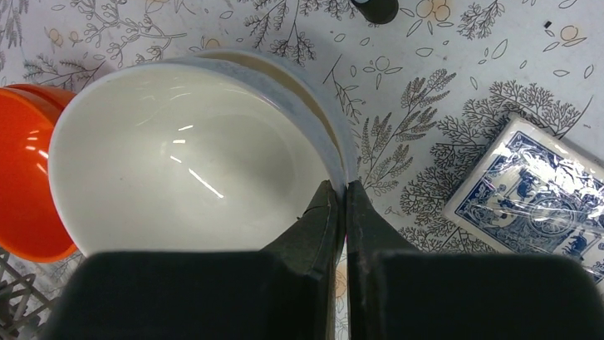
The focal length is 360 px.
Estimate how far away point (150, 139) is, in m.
0.160
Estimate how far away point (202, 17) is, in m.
0.231
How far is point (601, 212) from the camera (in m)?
0.174
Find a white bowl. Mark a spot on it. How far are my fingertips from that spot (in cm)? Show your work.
Where the fingertips would meet: at (342, 188), depth ~ 14.9 cm
White bowl: at (193, 153), depth ~ 17.3 cm
Forward = object depth - fingertip depth = 17.3 - 14.9 = 2.4 cm
Right of the fingertips ~ -7.2 cm
Down from the fingertips ~ -1.4 cm
Total distance = sqrt(forward**2 + right**2 + down**2) = sqrt(2.4**2 + (-7.2)**2 + (-1.4)**2) = 7.7 cm
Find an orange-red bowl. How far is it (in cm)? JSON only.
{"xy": [27, 229], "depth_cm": 24.3}
